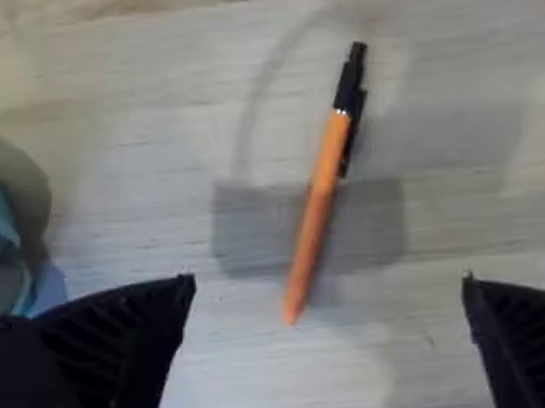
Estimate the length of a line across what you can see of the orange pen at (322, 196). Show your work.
Actual size: about 14.5 cm
Edges: (288, 323), (364, 45)
Apparent size = sqrt((364 - 288)^2 + (323 - 45)^2) = 288 px
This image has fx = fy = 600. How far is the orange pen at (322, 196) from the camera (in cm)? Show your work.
Depth = focal length * actual size / apparent size = 600 * 14.5 / 288 = 30.2 cm
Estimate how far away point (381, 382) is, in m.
0.33
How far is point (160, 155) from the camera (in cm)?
30.6
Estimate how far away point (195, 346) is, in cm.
32.9
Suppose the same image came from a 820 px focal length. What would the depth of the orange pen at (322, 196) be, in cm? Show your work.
Depth = focal length * actual size / apparent size = 820 * 14.5 / 288 = 41.3 cm
